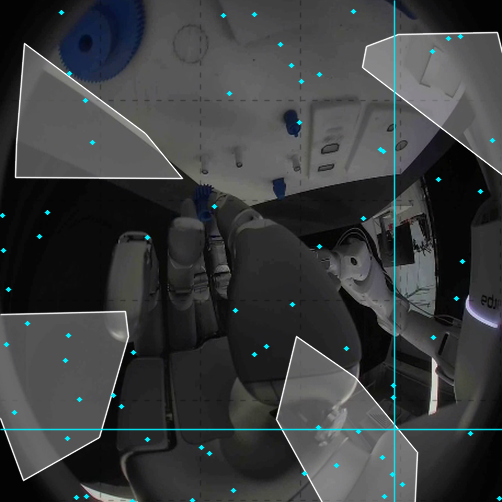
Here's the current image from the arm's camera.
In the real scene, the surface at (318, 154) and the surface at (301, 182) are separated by 77 mm, point to point.
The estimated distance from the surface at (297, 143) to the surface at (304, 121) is 30 mm.
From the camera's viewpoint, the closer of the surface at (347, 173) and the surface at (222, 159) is the surface at (222, 159).
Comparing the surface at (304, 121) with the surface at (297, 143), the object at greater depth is the surface at (297, 143).
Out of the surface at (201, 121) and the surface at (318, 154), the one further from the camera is the surface at (318, 154).
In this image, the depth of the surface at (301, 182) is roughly 243 mm.
